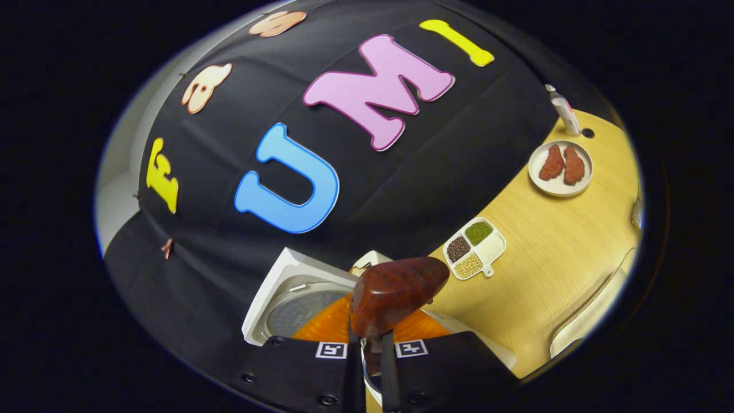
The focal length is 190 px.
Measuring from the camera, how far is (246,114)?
360mm

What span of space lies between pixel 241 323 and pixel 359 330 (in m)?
1.046

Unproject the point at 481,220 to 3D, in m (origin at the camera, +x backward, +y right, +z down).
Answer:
(-0.440, 0.313, 0.028)

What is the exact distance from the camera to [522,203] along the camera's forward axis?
350mm

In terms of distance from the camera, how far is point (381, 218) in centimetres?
54.9

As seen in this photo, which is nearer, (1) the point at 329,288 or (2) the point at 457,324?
(1) the point at 329,288

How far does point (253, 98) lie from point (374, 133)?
379 mm

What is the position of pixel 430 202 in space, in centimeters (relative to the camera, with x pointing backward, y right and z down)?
(-53.4, 18.9, -3.0)

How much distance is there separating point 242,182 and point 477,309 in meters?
0.720

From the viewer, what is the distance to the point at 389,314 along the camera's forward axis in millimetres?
67

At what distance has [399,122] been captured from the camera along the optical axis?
421mm

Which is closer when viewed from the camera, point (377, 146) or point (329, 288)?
point (329, 288)

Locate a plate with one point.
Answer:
(561, 169)

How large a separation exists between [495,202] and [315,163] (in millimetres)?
523

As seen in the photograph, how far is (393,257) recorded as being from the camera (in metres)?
0.628

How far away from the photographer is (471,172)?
0.489 meters

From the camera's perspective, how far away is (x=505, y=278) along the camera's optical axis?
29.1 cm

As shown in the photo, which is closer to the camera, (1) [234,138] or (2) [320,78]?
(2) [320,78]
